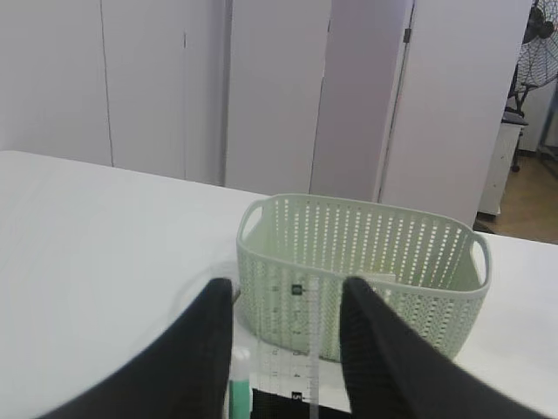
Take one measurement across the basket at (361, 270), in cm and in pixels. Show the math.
Physical size ~ 18.9 cm
Opposite edges: (238, 266), (483, 299)
Size in the image = sqrt((483 - 238)**2 + (299 - 266)**2) = 247 px
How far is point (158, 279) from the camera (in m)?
0.462
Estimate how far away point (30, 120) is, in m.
0.870
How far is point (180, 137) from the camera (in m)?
1.453
